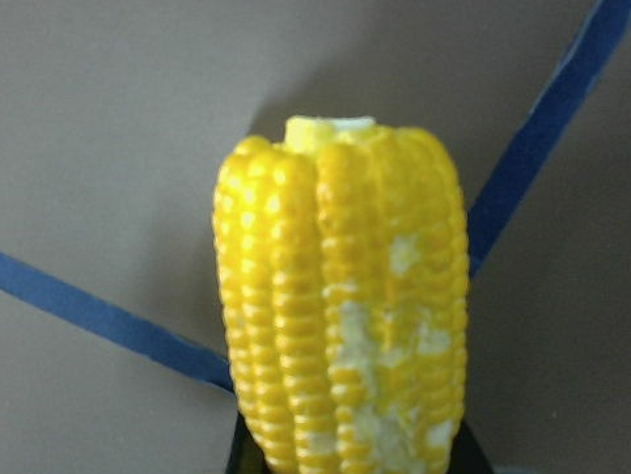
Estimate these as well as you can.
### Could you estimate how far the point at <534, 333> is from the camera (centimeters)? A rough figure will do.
Approx. 16cm

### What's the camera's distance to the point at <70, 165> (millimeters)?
Approx. 145mm

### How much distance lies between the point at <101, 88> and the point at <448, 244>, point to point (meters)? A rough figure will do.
Approx. 0.09m

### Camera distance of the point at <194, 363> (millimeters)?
Approx. 160mm

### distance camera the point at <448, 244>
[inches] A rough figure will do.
Approx. 4in

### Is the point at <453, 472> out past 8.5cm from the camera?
Yep

